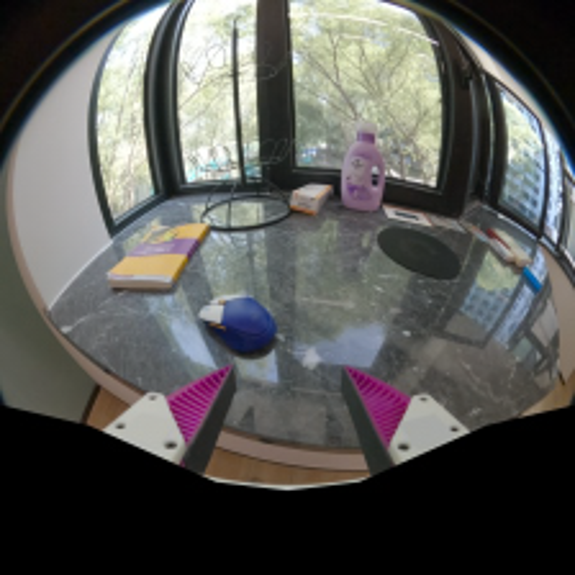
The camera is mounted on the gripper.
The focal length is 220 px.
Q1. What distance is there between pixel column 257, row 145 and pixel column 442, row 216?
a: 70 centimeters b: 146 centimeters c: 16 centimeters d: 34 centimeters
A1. a: 70 centimeters

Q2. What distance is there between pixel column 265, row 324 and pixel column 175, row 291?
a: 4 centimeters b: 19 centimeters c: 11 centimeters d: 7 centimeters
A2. b: 19 centimeters

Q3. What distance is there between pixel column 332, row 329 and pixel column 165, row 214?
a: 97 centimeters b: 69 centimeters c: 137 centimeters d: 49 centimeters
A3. b: 69 centimeters

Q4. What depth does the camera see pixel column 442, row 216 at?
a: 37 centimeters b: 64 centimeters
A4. b: 64 centimeters

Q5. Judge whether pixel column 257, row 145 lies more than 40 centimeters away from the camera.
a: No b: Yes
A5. b: Yes

